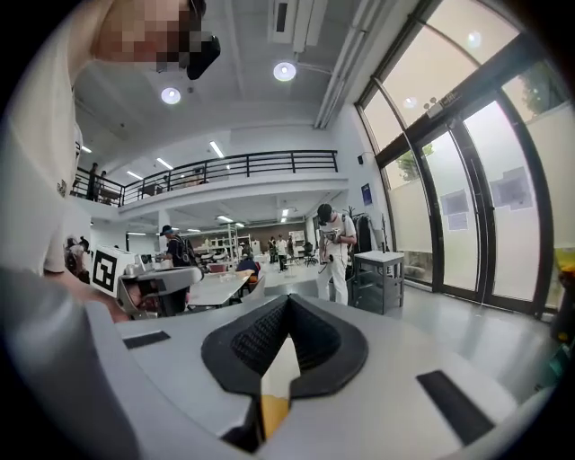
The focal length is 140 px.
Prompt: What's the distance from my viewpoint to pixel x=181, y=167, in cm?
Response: 333.1 cm.

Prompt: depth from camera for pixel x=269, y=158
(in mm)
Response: 3538 mm.

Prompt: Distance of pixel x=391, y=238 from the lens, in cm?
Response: 240.6 cm.

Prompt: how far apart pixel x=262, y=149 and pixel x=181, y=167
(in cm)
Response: 258.5 cm.

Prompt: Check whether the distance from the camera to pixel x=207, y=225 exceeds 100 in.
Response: Yes.

